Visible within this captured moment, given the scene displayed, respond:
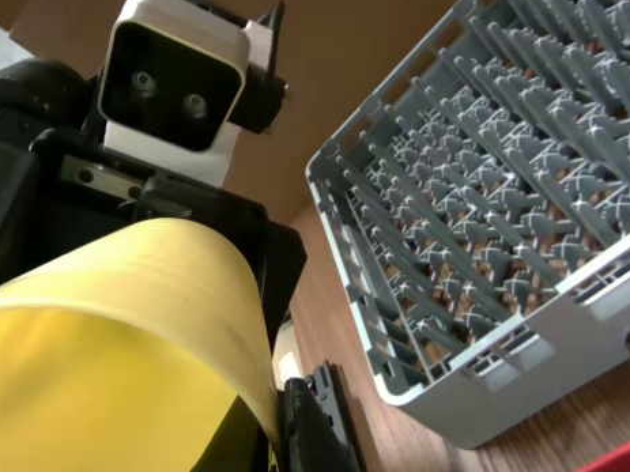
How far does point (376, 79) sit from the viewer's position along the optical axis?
792mm

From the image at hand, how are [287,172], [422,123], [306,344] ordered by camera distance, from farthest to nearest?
[287,172] → [422,123] → [306,344]

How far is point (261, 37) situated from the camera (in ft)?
0.524

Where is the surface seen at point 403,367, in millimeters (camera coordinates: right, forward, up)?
(86, 444, -130)

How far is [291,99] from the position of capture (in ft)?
2.576

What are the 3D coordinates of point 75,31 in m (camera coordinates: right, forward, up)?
(-0.387, 0.678, 0.331)

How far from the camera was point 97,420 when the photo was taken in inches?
4.61

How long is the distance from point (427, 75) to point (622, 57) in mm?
260

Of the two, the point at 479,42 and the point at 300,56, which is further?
the point at 300,56

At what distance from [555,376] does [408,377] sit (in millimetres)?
132

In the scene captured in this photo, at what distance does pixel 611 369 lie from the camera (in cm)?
36.6

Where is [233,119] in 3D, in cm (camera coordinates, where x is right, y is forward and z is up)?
(-3.1, 16.4, 4.4)

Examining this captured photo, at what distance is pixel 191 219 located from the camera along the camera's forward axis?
0.170 metres

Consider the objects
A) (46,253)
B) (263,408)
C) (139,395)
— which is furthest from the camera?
(46,253)

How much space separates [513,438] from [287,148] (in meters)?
0.608

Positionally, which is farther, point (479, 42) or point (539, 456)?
point (479, 42)

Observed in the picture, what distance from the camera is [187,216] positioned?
0.169 metres

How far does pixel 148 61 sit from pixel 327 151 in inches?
24.90

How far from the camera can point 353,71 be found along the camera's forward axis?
77.8 cm

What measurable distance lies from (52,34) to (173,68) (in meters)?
0.704

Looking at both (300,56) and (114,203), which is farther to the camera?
(300,56)

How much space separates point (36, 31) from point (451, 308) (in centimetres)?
74.3

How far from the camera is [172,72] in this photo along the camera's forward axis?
0.481ft
